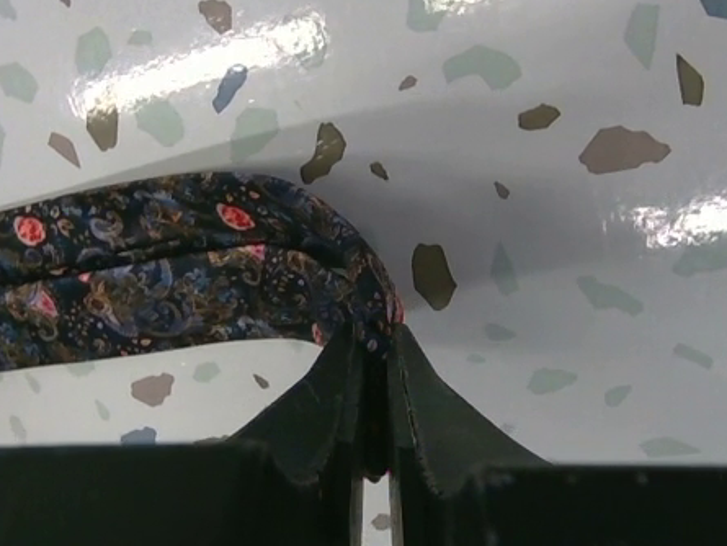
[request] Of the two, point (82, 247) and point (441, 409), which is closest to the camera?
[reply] point (441, 409)
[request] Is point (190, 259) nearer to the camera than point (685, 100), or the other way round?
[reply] point (685, 100)
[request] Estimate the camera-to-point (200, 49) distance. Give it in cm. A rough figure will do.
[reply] 19
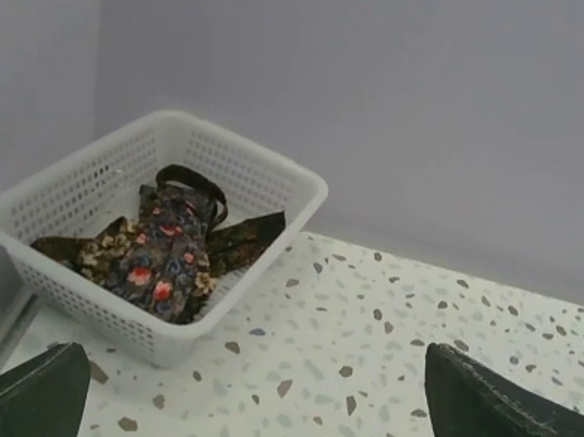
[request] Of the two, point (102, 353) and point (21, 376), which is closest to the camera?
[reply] point (21, 376)
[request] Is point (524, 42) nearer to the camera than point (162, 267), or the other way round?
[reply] point (162, 267)
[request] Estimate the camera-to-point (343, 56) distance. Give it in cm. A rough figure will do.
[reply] 74
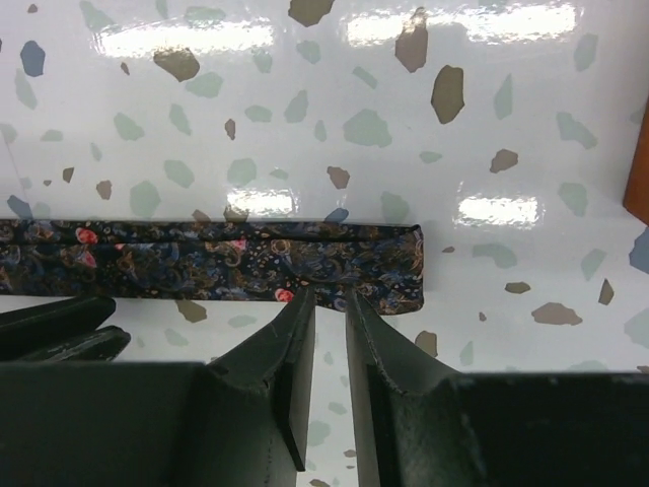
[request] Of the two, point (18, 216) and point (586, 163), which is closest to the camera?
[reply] point (586, 163)
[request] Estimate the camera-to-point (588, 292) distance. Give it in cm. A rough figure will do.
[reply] 17
